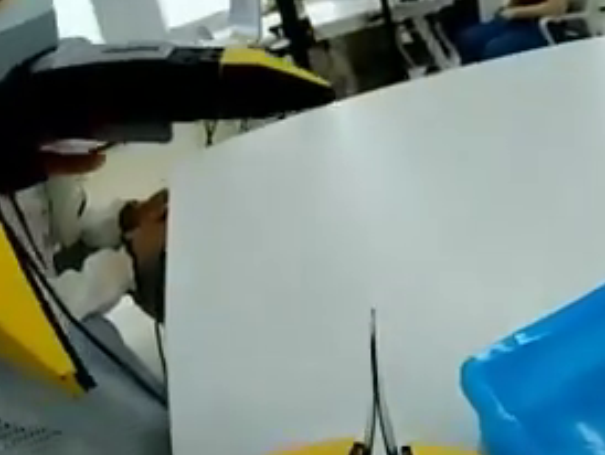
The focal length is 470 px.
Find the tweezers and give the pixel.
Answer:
(378, 392)

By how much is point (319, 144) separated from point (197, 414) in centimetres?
38.5

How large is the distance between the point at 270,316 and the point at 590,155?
31.6 centimetres

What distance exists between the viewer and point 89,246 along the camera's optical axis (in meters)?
0.979

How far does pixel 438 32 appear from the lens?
83.95 inches

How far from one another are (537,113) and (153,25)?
4.015 metres

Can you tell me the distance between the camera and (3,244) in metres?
0.098

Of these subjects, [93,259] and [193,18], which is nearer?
[93,259]

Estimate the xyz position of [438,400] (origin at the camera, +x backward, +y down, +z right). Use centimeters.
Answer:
(-21.4, 8.7, 6.5)

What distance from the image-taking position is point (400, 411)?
21.6 cm

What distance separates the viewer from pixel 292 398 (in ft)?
0.799

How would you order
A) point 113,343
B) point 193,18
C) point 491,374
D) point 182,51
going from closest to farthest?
point 491,374
point 182,51
point 113,343
point 193,18

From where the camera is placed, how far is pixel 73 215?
38.24 inches

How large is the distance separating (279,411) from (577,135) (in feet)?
1.268

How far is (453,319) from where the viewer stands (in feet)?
0.846

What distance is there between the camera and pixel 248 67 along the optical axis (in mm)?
176

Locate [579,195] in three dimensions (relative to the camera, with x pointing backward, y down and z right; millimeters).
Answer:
(-320, -25, 216)

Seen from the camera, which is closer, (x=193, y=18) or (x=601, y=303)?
(x=601, y=303)
